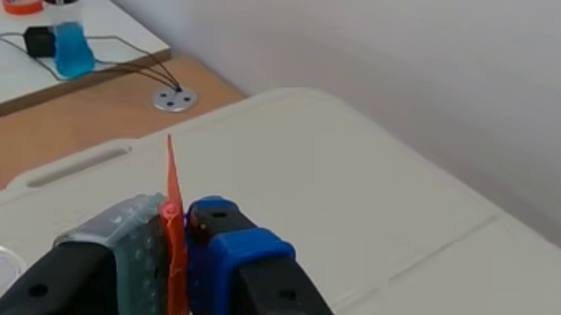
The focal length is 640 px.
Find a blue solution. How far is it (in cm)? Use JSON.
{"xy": [73, 55], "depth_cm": 109.3}
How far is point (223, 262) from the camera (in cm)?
10.2
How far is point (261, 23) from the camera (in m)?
0.96
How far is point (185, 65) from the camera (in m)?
1.14
